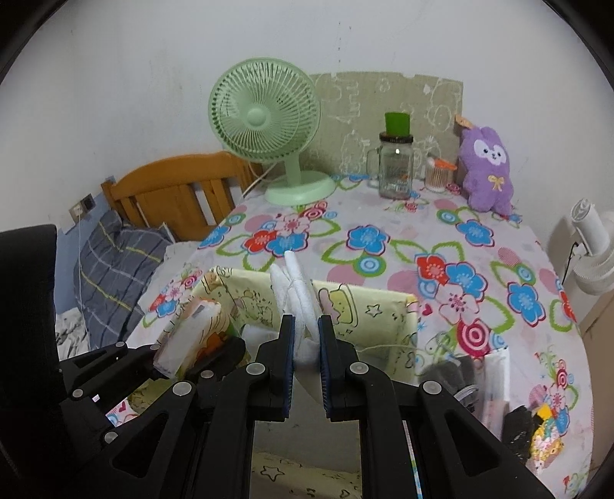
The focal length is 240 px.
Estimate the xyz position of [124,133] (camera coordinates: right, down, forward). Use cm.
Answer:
(-75.8, -54.4, 66.3)

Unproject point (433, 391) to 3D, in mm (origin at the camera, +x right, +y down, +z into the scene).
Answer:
(43, 43, 62)

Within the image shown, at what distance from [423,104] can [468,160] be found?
17.5cm

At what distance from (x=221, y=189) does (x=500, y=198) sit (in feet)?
2.598

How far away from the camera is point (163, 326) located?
0.303m

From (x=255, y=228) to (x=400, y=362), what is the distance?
38.8cm

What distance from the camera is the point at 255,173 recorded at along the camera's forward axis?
0.640m

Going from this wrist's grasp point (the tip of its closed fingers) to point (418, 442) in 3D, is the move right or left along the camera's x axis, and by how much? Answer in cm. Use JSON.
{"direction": "right", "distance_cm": 3.6}

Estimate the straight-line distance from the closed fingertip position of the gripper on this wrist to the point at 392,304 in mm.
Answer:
81

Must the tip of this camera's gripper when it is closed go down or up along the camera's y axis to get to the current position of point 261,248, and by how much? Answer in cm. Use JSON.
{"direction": "up", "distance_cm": 6.2}

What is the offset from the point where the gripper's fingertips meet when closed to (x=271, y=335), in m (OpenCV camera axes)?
(-0.040, 0.046, 0.131)

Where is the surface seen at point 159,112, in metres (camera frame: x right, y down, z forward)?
(-0.509, -0.525, 0.584)

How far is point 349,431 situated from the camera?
17.2 centimetres

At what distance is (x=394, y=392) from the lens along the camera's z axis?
0.064 meters

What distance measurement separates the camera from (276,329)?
25.1cm

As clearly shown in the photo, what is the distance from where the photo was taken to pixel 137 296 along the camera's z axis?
0.682 meters

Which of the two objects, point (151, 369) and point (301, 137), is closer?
point (151, 369)

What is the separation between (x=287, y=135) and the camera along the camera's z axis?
37.9 cm

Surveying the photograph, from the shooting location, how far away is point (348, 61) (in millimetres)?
402

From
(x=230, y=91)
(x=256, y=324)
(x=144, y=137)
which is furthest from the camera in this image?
(x=144, y=137)

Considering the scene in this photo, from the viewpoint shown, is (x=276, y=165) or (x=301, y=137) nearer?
(x=301, y=137)

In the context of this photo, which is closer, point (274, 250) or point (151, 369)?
point (151, 369)

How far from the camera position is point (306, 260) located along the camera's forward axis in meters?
0.369

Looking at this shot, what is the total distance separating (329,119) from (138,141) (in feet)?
2.482

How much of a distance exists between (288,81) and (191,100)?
453 millimetres

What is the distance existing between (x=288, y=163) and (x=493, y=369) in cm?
53.8

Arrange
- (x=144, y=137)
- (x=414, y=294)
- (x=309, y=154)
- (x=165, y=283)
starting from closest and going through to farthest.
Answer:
(x=414, y=294), (x=165, y=283), (x=309, y=154), (x=144, y=137)
